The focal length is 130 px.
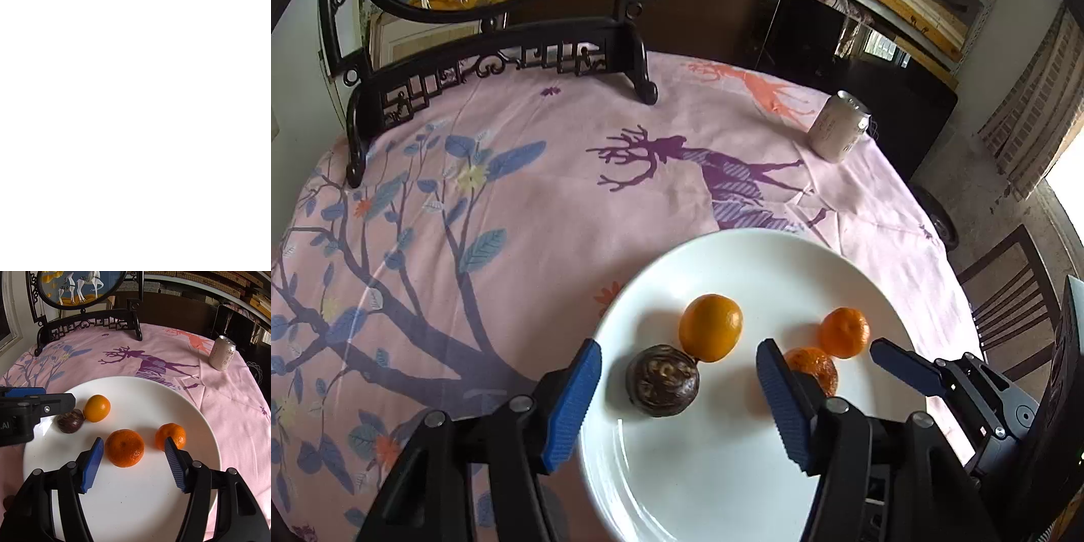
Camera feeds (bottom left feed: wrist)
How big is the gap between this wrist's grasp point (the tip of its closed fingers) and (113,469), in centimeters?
5.1

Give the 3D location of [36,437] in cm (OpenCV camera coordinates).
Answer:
(-14.0, 4.4, 13.8)

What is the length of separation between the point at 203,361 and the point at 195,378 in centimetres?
10.4

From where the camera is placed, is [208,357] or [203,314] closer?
[208,357]

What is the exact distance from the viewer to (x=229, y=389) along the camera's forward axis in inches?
9.28

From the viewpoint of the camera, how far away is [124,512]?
0.111m

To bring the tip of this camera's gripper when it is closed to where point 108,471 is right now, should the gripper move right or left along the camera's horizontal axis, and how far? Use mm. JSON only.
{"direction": "left", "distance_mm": 34}

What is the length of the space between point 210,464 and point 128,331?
456 mm

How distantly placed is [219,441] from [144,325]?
1.625 ft

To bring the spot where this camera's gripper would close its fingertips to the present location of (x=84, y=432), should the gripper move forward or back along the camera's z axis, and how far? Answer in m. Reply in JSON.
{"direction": "forward", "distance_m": 0.042}

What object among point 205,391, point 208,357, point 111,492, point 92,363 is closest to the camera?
point 111,492

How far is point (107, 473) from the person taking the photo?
0.141m

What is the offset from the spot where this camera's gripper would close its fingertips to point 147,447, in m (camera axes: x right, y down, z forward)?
(0.015, 0.016, 0.034)

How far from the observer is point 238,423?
0.188 metres

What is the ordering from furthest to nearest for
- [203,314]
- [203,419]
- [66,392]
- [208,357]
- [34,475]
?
[203,314]
[208,357]
[66,392]
[203,419]
[34,475]

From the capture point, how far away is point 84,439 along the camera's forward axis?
0.165m

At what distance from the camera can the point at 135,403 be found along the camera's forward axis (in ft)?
0.645

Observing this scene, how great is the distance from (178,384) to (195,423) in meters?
0.100

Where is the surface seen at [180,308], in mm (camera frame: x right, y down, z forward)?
(338, -744, 719)

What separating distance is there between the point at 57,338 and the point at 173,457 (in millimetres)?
534

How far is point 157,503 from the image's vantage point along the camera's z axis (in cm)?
11.9

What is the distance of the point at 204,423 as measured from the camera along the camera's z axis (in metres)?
0.153

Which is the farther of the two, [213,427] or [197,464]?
[213,427]

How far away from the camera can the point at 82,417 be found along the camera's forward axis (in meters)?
0.168

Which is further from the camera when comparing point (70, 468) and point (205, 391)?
point (205, 391)

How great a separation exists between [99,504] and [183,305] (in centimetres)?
112.3

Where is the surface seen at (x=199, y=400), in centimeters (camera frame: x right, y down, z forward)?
(11.7, -1.0, 21.5)
